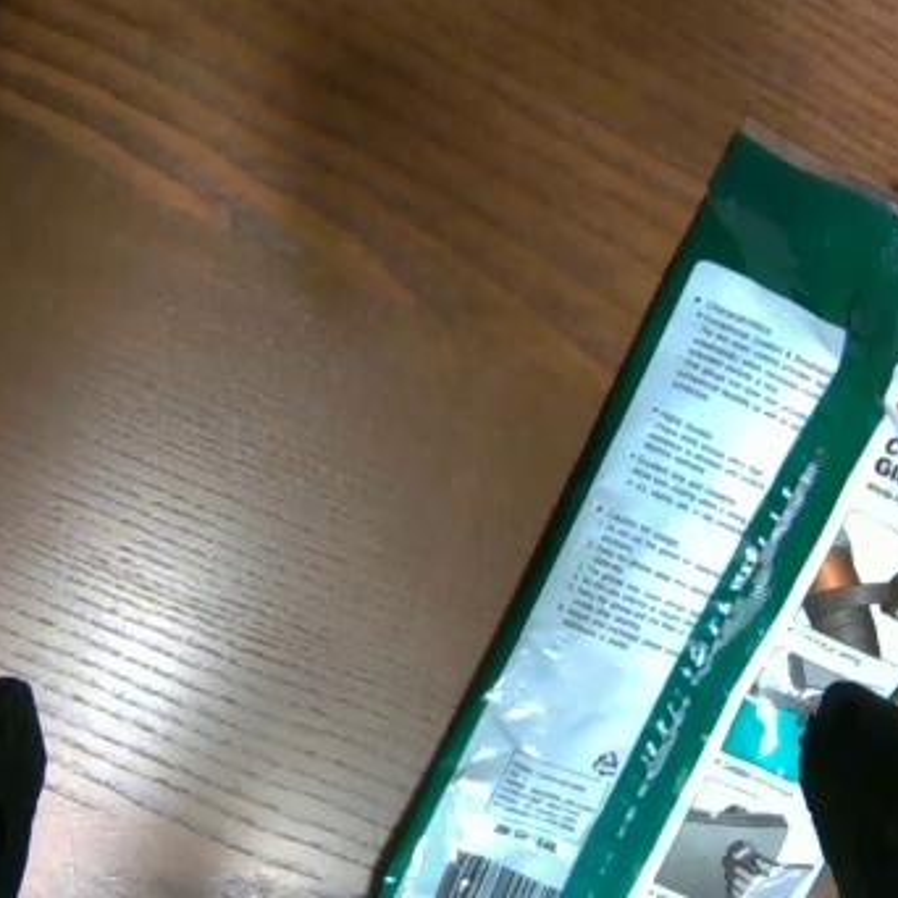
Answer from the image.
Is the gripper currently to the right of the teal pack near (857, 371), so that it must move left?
nope
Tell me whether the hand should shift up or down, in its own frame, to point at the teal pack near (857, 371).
down
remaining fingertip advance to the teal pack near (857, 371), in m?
0.166 metres
